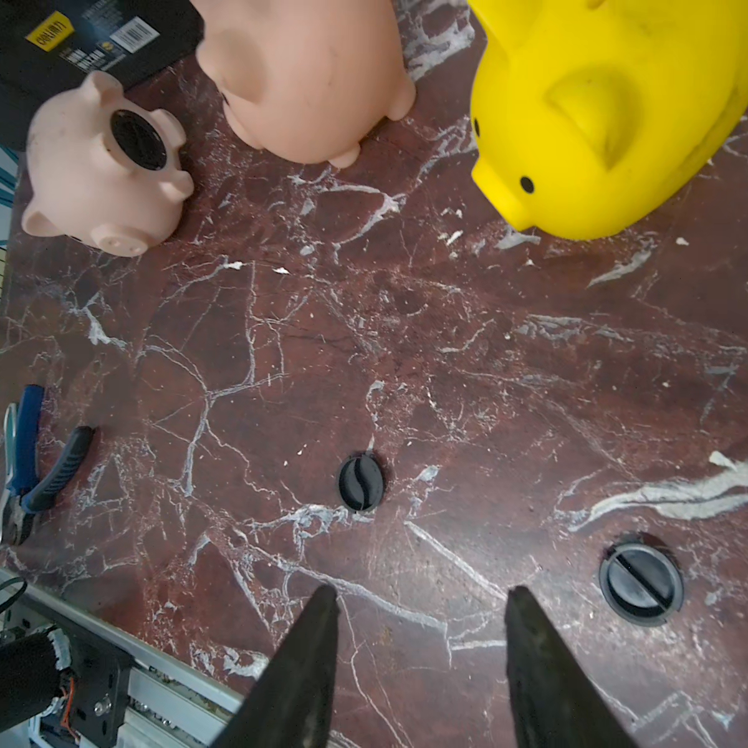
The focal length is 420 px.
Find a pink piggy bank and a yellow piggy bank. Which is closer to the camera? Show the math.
Pink piggy bank: at (301, 63), depth ≈ 22.1 cm
Yellow piggy bank: at (613, 86), depth ≈ 13.6 cm
Compare the depths: 13.6 < 22.1
Closer: yellow piggy bank
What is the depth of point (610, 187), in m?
0.161
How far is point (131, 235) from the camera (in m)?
0.338
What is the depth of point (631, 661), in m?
0.207
